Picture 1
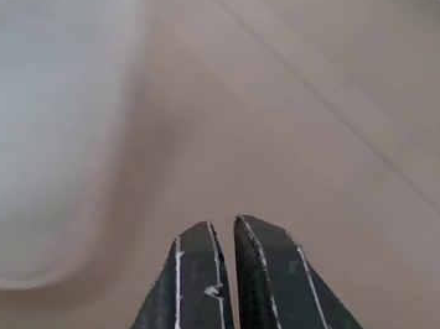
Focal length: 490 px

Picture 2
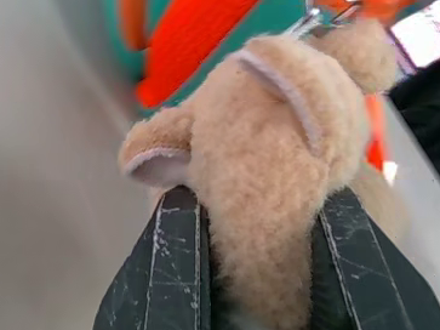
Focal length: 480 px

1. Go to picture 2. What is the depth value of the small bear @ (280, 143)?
The camera is 7.4 cm from the small bear @ (280, 143).
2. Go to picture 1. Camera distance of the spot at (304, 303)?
It's about 6.8 cm away.
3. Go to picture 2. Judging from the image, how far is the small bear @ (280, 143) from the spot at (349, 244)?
~1.8 cm
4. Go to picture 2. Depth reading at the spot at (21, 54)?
Roughly 15.8 cm.
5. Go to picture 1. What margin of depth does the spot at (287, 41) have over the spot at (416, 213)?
2.7 cm farther.
